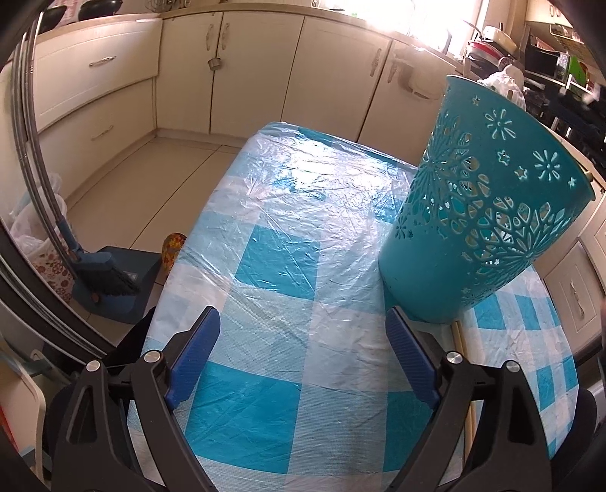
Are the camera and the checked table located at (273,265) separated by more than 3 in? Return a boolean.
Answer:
True
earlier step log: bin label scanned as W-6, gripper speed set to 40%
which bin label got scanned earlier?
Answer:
W-6
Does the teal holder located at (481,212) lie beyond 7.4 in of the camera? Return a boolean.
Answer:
False
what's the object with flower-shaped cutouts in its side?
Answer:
a teal plastic basket or bin
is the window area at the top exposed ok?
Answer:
no, it's blown out
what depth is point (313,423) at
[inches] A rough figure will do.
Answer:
4 in
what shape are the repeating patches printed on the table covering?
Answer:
squares
